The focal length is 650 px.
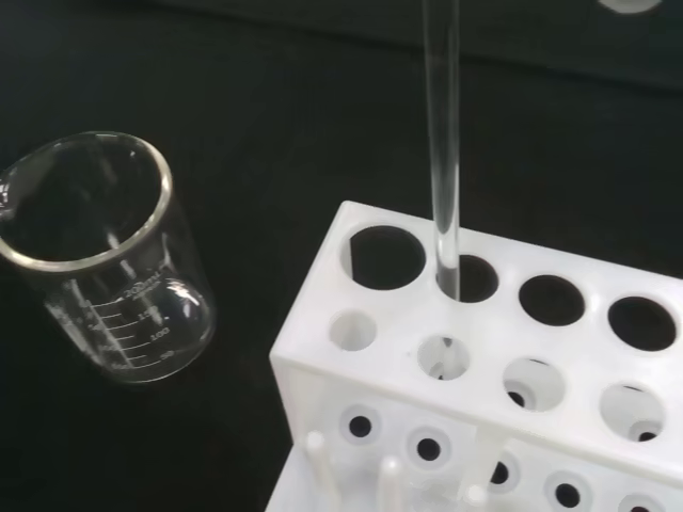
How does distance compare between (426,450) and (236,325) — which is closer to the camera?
(426,450)

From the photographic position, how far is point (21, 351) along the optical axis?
31.8 centimetres

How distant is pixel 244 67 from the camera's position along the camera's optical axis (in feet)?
1.446

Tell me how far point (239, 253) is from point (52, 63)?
0.723 feet

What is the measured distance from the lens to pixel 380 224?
0.247 meters

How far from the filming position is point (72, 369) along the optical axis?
12.26 inches

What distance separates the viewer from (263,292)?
1.092ft

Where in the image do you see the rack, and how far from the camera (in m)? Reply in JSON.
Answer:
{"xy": [427, 400], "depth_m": 0.202}

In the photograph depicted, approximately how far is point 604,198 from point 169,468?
0.858ft

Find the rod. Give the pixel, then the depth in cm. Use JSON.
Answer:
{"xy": [442, 149], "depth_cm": 17.7}

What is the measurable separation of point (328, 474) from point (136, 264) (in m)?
0.105

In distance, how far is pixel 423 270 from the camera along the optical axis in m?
0.231

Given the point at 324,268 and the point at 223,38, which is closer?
the point at 324,268

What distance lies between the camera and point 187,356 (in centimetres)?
30.6

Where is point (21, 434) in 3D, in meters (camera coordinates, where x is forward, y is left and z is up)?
(0.293, 0.144, -0.080)

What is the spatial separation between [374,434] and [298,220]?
0.130 metres

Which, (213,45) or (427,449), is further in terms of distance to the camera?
(213,45)

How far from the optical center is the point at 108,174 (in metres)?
0.278

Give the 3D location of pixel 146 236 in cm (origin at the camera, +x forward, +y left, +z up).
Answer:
(24.0, 7.3, 0.7)
